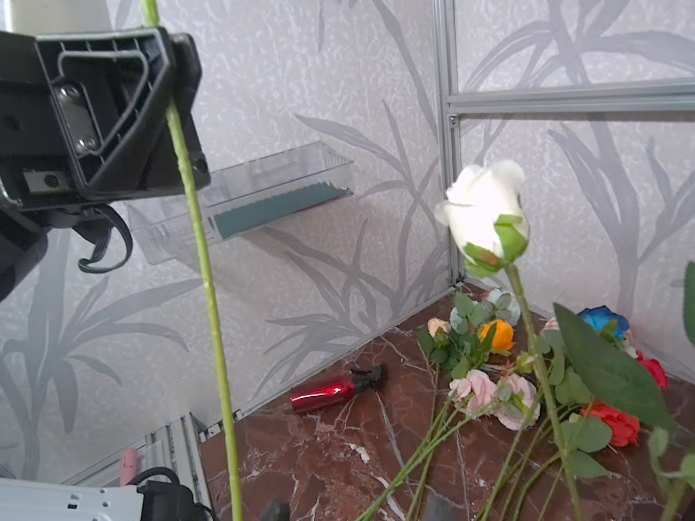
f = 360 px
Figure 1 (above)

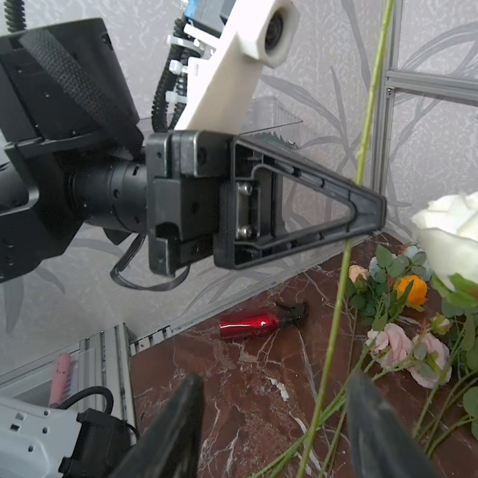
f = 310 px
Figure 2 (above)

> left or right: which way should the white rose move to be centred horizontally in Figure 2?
left
